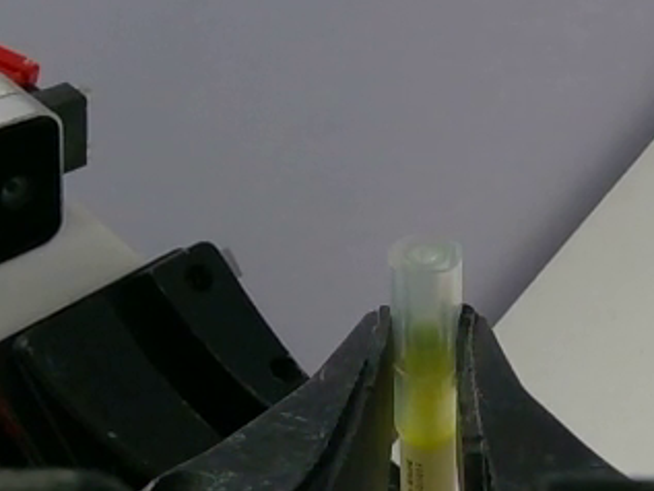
Tell me the depth offset from point (166, 461) to point (209, 3). Answer in cm. -> 44.9 centimeters
quick q: point (23, 442) under 8 centimeters from the cam? -> no
What distance separates point (407, 188) from the camera (cm)? -> 72.3 centimeters
Depth reading at point (337, 97) (cm)? -> 68.6 centimeters
